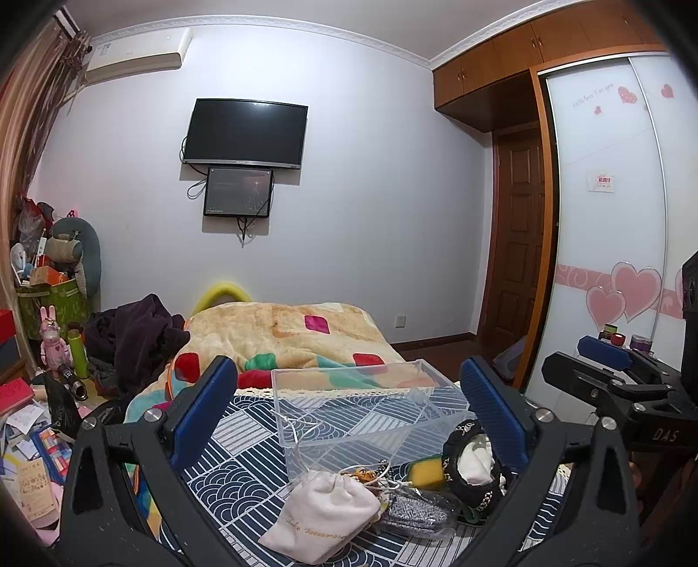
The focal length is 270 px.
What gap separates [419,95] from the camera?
177.8 centimetres

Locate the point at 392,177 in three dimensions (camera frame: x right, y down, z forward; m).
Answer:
(0.307, -0.759, 1.827)

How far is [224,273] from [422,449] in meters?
1.53

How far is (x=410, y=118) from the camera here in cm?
179.0

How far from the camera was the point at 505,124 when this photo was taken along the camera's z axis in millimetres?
1802

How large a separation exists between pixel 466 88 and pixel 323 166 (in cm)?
127.2

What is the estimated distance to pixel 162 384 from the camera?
0.55m

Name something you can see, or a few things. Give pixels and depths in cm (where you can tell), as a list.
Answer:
- clear plastic bin (362,405)
- blue patterned cloth (244,436): 30.2 cm
- silver glitter pouch (415,515)
- white drawstring pouch (325,515)
- yellow sponge (425,473): 20.3 cm
- orange patterned blanket (284,331): 83.0 cm

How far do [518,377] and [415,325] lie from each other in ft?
3.38

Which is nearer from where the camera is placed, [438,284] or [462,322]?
[438,284]

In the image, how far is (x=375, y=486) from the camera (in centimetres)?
19.5

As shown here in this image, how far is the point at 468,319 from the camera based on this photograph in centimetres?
241.6

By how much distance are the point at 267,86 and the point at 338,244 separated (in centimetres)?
121.9

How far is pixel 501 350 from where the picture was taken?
2.05m

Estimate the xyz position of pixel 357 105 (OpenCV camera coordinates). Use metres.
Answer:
(0.053, -1.265, 1.617)

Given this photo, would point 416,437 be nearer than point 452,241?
Yes

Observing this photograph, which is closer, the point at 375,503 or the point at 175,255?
the point at 375,503

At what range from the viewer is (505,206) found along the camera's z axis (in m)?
2.01
